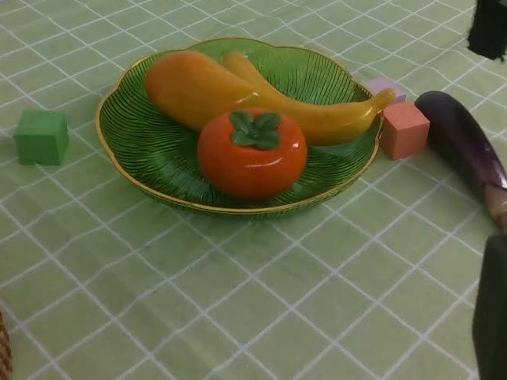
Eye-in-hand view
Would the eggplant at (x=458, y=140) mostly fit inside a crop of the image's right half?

yes

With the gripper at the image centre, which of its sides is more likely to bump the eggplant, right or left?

right

